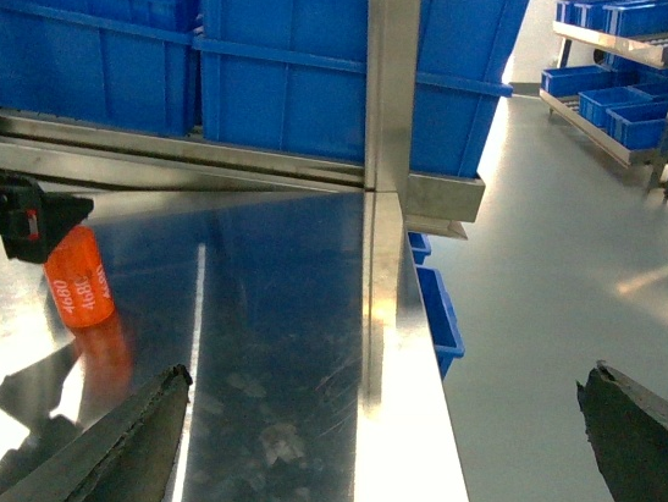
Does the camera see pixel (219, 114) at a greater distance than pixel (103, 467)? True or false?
true
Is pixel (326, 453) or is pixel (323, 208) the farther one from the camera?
pixel (323, 208)
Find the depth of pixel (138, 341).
around 43.7 centimeters
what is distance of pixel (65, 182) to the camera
around 78.3 centimeters
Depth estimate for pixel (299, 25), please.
around 71.7 centimeters
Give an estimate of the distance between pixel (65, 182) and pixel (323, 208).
around 42.2 centimeters
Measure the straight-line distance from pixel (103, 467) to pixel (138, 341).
around 39.2 centimeters
